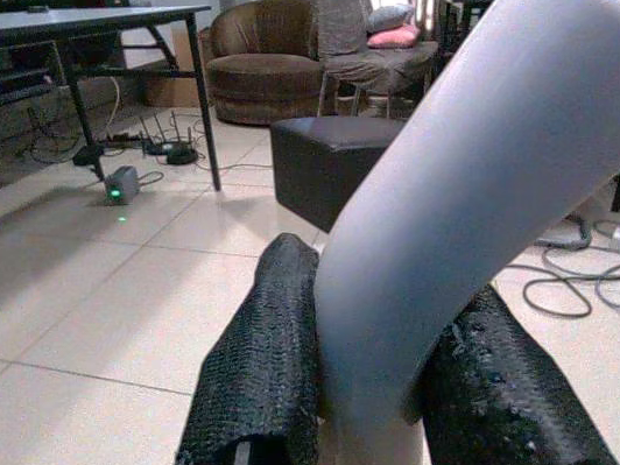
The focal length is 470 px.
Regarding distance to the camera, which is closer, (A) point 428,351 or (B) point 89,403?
(A) point 428,351

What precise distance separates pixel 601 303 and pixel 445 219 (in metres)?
1.22

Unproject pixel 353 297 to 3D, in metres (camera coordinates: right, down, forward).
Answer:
(0.006, 0.009, 0.067)

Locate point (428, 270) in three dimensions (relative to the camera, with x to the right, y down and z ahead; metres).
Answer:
(0.016, 0.005, 0.062)

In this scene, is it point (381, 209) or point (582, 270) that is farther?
point (582, 270)

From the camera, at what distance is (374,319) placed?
6.6 cm

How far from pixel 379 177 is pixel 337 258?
14 millimetres

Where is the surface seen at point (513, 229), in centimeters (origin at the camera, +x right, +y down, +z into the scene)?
(2.6, 0.0, 6.0)

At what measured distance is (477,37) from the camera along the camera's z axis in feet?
0.21

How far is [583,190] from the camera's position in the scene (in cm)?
6.1

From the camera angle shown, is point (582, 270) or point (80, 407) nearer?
point (80, 407)

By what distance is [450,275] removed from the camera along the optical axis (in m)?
0.06

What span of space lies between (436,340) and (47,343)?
117.0 centimetres

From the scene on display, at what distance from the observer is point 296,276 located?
78mm

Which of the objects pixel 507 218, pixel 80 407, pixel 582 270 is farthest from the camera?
pixel 582 270

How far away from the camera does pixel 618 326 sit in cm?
100.7

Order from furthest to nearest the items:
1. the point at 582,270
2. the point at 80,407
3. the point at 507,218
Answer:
the point at 582,270, the point at 80,407, the point at 507,218

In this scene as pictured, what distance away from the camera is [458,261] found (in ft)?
0.20

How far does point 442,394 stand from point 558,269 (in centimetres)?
129.9

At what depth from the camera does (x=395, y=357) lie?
6.8 centimetres

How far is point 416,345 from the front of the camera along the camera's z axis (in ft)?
0.22
